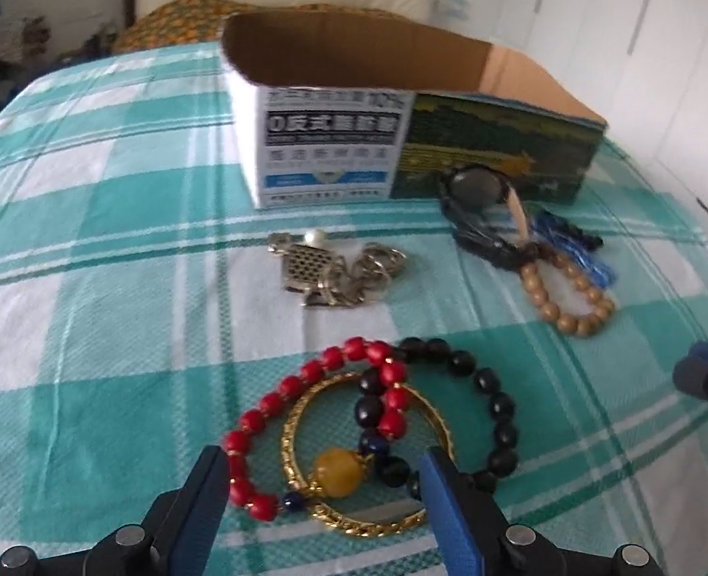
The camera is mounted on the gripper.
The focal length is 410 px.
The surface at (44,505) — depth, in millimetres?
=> 103 millimeters
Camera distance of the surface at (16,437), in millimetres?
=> 119 millimeters
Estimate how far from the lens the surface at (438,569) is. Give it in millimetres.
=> 117 millimeters
